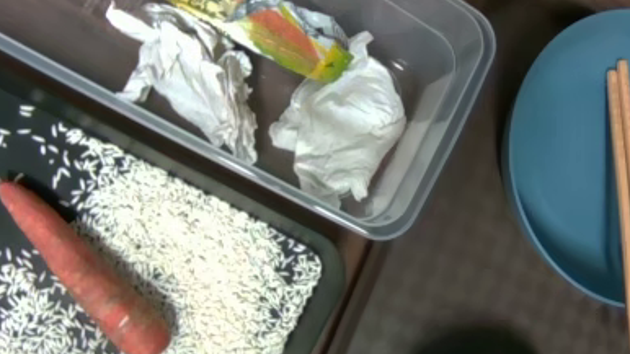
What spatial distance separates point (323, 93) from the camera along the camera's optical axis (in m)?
0.33

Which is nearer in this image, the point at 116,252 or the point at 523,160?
the point at 116,252

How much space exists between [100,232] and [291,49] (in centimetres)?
15.7

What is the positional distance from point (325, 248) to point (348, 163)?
5.9 centimetres

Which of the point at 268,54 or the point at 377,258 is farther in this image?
the point at 377,258

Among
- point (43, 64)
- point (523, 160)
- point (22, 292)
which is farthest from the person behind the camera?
point (523, 160)

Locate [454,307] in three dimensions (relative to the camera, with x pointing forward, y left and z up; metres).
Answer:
(0.354, -0.096, -0.090)

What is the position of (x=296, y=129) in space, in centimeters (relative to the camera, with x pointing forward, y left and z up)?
(34.0, 1.1, 3.0)

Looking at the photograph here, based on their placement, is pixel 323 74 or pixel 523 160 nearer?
pixel 323 74

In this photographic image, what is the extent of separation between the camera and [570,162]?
0.37m

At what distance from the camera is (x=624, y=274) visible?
12.56 inches

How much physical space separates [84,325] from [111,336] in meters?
0.03

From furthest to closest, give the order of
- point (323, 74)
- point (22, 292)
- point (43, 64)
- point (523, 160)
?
point (523, 160)
point (22, 292)
point (323, 74)
point (43, 64)

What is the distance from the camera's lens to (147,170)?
1.115ft

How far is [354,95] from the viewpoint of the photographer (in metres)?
0.33

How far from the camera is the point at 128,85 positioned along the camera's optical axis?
0.33m

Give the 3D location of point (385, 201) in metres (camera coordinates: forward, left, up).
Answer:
(0.309, -0.042, -0.014)

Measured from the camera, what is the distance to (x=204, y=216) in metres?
0.34

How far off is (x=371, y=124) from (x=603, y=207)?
0.622 feet

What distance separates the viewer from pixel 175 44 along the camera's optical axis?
31.1 cm

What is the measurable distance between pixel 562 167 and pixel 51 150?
0.34 metres

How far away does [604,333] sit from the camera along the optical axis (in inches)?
14.31

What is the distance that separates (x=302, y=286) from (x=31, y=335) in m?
0.16
